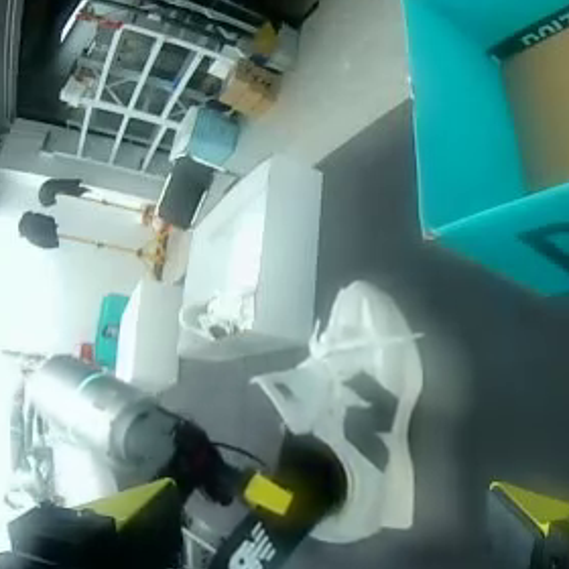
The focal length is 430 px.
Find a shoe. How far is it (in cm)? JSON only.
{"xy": [348, 395], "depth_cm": 42.9}
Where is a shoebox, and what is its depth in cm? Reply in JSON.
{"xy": [250, 90], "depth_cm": 286.7}
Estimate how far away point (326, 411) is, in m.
0.408
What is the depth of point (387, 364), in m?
0.441
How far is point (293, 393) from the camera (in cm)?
40.1
